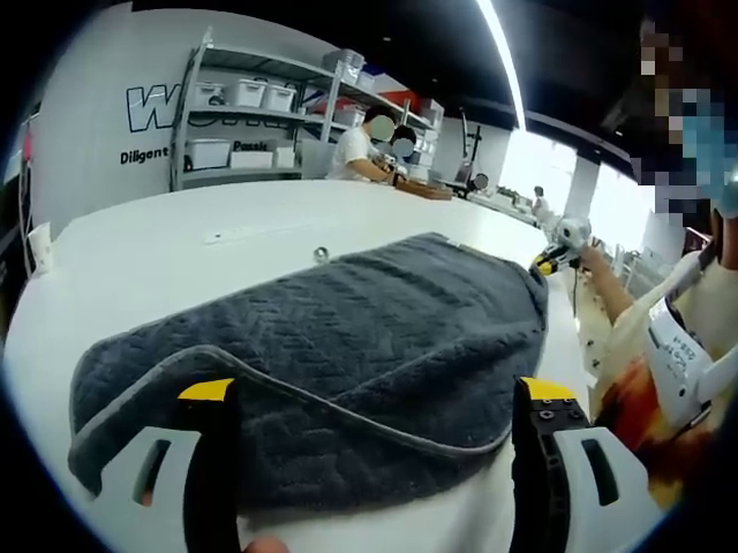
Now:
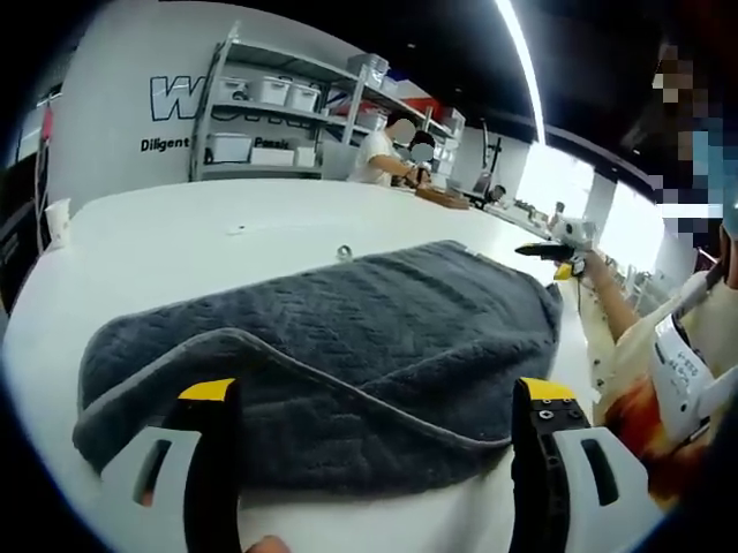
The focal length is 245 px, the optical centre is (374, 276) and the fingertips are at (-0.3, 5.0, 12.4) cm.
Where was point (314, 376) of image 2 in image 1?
[286, 390]
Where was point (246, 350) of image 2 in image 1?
[219, 367]
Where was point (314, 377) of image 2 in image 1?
[286, 391]
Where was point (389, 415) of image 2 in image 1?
[363, 427]
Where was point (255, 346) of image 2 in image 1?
[228, 362]
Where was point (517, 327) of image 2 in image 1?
[502, 319]
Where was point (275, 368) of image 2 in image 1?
[248, 383]
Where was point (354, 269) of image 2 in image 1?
[331, 271]
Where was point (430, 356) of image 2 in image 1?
[410, 360]
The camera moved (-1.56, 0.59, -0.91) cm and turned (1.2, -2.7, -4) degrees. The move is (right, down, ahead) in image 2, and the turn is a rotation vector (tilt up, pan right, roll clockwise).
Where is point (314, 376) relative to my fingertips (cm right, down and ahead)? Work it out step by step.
Same point in image 1: (286, 390)
Lens distortion: too large to triangulate
Depth ≈ 15.1 cm
Right of the camera ≈ -4.0 cm
Down from the camera ≈ 6.7 cm
Offset = (right, down, depth) - fingertips = (-4.0, 6.7, 15.1) - (-0.3, 5.0, 12.4) = (-3.7, 1.7, 2.7) cm
Would closing now pinch that exact spot? no
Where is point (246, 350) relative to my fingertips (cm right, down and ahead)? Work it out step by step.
Same point in image 1: (219, 367)
Lens distortion: too large to triangulate
Depth ≈ 15.3 cm
Right of the camera ≈ -9.2 cm
Down from the camera ≈ 5.3 cm
Offset = (right, down, depth) - fingertips = (-9.2, 5.3, 15.3) - (-0.3, 5.0, 12.4) = (-8.9, 0.3, 2.9) cm
Would closing now pinch that exact spot? no
